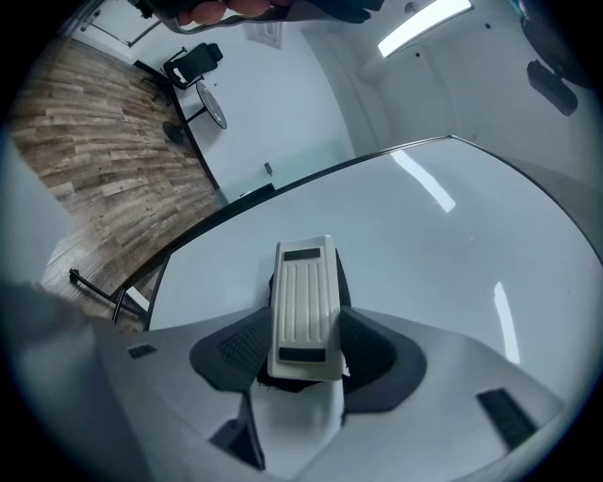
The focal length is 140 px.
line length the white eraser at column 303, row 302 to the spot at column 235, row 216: 250 mm
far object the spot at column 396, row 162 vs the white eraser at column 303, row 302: the spot at column 396, row 162
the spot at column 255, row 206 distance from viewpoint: 273 mm
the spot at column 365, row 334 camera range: 64 mm
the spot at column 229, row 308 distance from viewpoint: 147 mm
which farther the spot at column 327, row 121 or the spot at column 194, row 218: the spot at column 327, row 121
